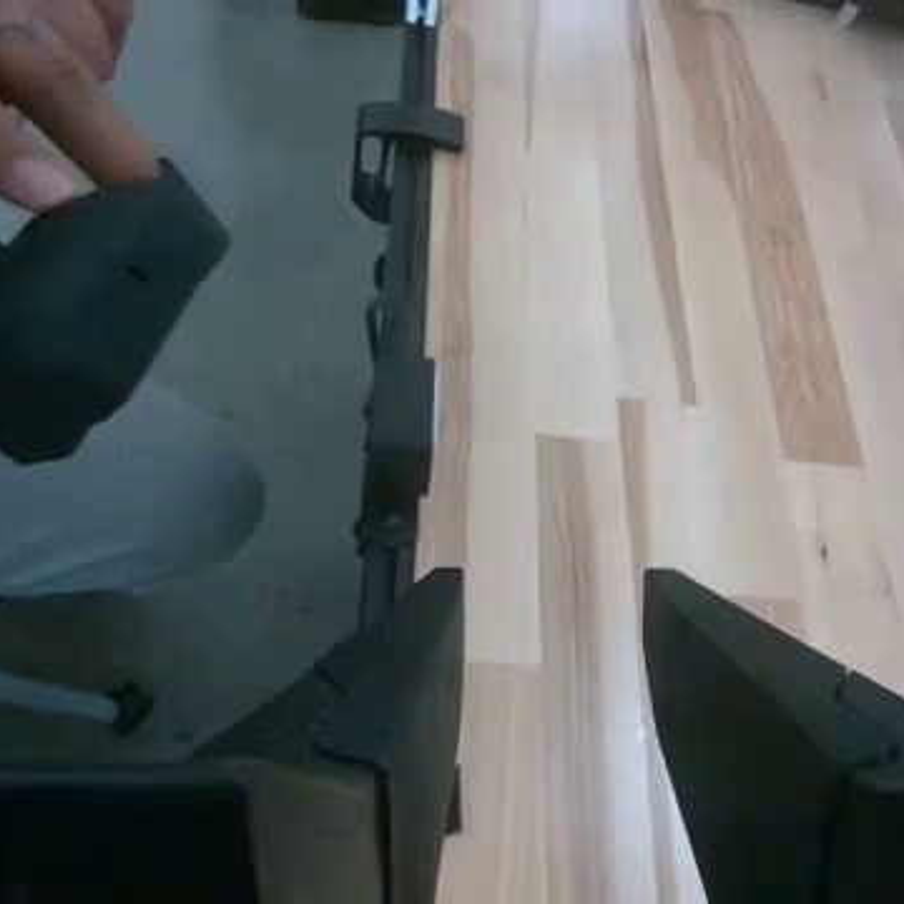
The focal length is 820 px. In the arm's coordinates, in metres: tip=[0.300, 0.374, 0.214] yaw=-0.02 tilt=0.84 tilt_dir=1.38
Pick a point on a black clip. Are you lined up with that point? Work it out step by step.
Black clip: at (415, 126)
Going straight down, the gripper lands at: (394, 767)
Offset right in the image ≈ -0.005 m (measured parallel to the ground, though from here the point appears right of the landing spot)
Offset up in the image ≈ 0.342 m
Image right, in the arm's axes = (cos(yaw), sin(yaw)) = (cos(-0.02), sin(-0.02)) = (1.000, -0.020)
Image up, in the arm's axes = (-sin(yaw), cos(yaw)) = (0.020, 1.000)
Move = offset right × image right + offset up × image up = -0.005 × (1.000, -0.020) + 0.342 × (0.020, 1.000) = (0.002, 0.342) m
Target = tip + move = (0.300, 0.374) + (0.002, 0.342) = (0.302, 0.716) m
Length of the move = √(0.002² + 0.342²) = 0.342 m
Lined up (within 0.02 m)? 0.342 ≥ 0.02, so no
